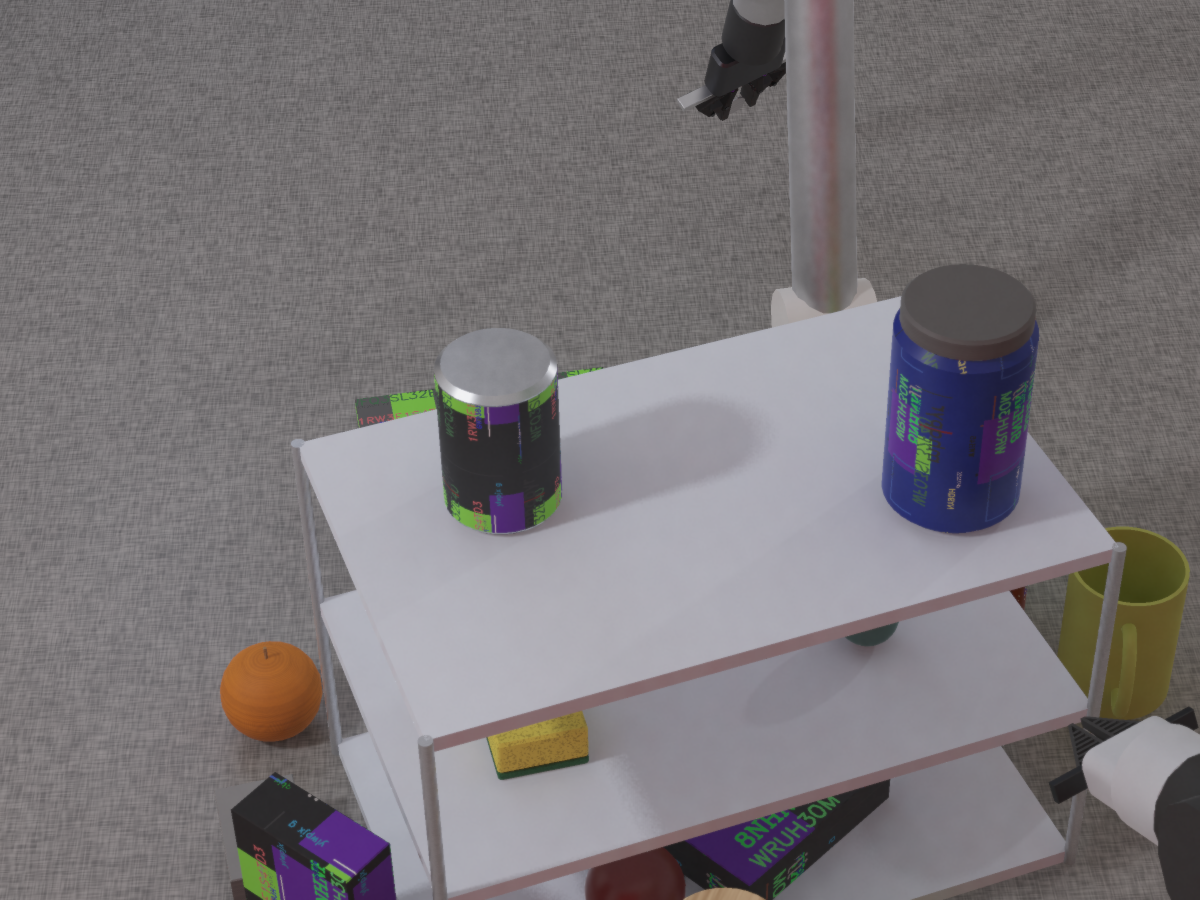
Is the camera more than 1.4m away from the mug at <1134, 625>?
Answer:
Yes
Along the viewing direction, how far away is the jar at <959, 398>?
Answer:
The jar at <959, 398> sits about 1.42m away.
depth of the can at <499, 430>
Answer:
It's about 1.45m away.
